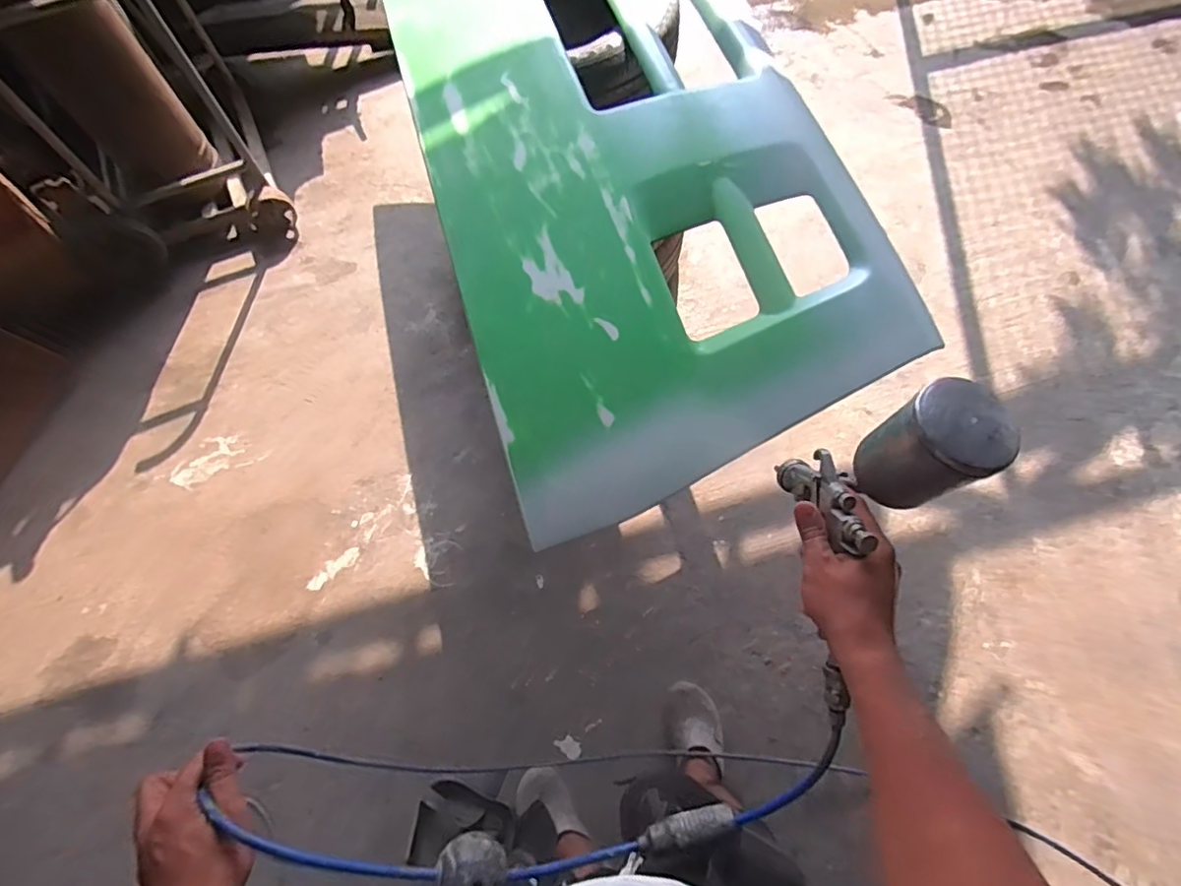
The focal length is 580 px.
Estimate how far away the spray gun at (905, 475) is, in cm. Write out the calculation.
Edge pixels: (1015, 424), (826, 704)
Real span ≈ 26.9 cm
Apparent span = sqrt((1015 - 826)^2 + (704 - 424)^2) = 338 px
Distance from the camera = focal length * real span / apparent span = 580 * 26.9 / 338 = 46.2 cm
